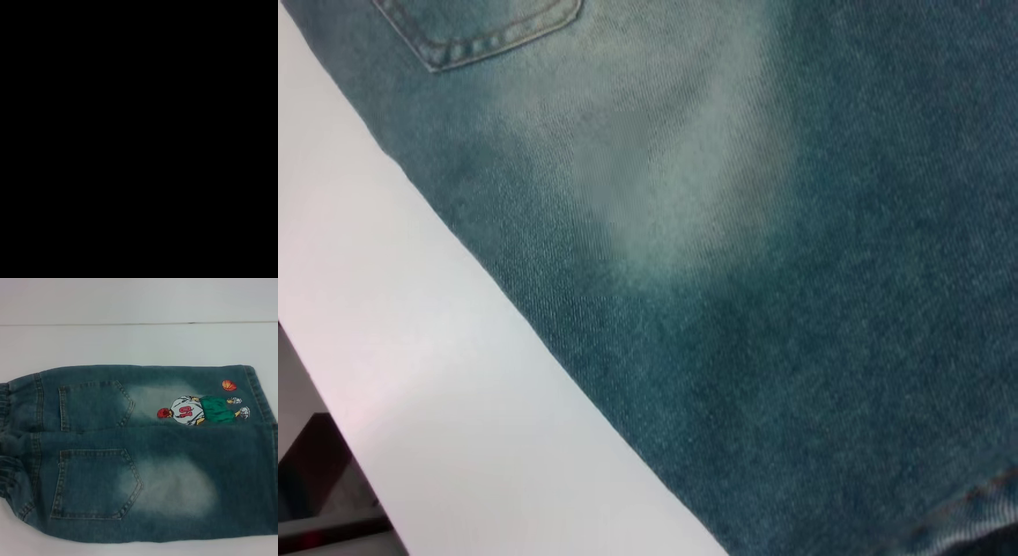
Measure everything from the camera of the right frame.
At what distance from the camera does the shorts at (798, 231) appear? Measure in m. 0.217 meters
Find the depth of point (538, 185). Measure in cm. 25.7 centimeters
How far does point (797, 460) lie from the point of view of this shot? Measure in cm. 20.9 centimeters
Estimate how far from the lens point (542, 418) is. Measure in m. 0.243 meters
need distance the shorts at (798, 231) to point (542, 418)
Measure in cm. 10.8 centimeters
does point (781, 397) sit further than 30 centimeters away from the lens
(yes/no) no
